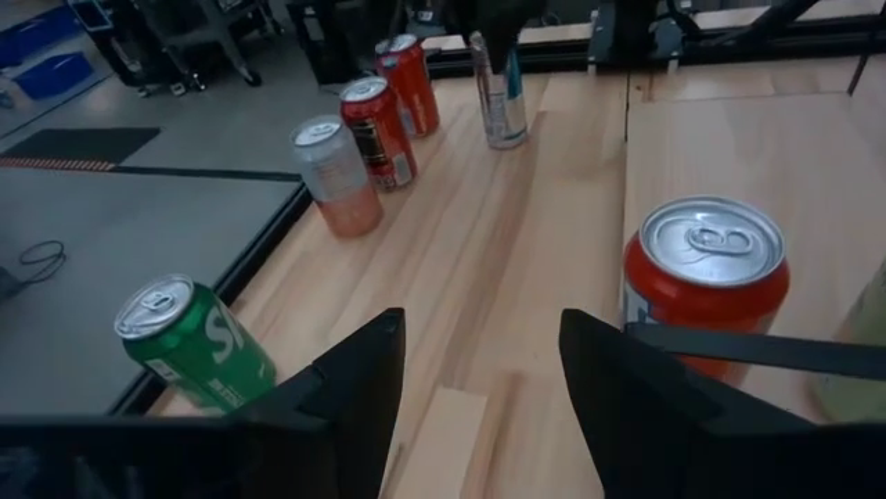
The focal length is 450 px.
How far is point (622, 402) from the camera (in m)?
0.077
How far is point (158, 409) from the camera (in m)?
0.396
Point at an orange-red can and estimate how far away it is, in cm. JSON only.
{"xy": [706, 262], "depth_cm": 18.3}
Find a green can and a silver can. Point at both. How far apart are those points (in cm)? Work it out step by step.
Green can: at (188, 341), depth ≈ 30.1 cm
Silver can: at (500, 88), depth ≈ 51.2 cm
Gap in the image plane ≈ 34.3 cm
Depth gap = 51.2 − 30.1 = 21.1 cm
Distance = √(gap in the image plane² + depth gap²) = √(34.3² + 21.1²) = 40.3 cm
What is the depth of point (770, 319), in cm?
18.5
